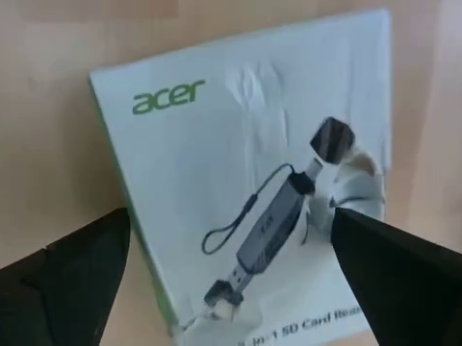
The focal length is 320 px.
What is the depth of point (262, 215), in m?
0.101
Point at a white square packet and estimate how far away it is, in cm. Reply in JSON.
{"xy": [238, 173], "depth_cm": 9.5}
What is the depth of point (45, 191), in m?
0.104
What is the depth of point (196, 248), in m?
0.101
